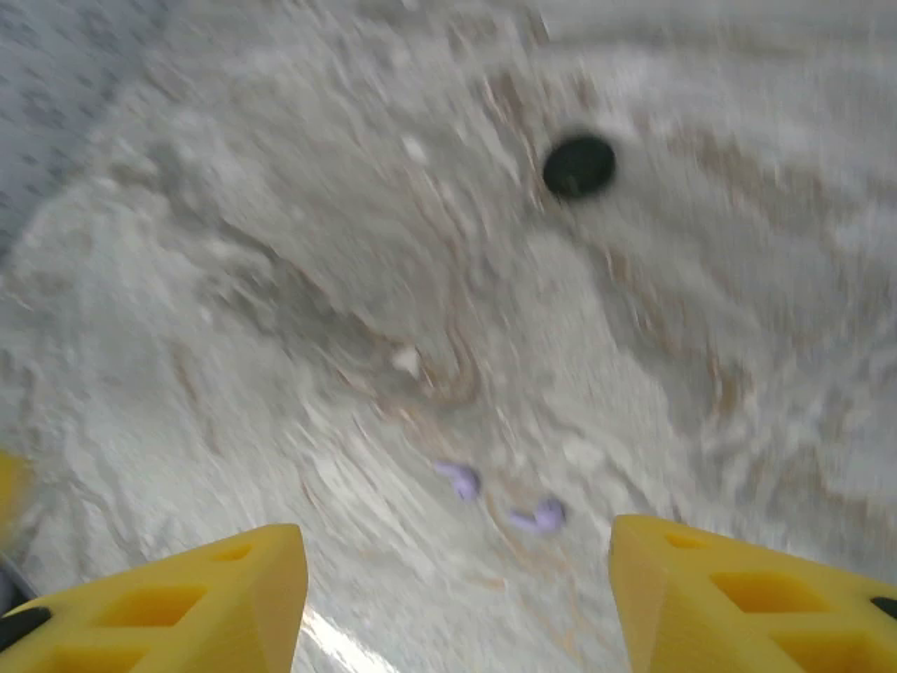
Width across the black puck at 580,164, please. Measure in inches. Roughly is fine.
2 inches
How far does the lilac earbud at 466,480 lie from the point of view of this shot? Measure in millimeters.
330 millimeters
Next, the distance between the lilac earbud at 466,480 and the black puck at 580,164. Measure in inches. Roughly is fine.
9 inches
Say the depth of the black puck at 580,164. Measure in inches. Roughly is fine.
14 inches
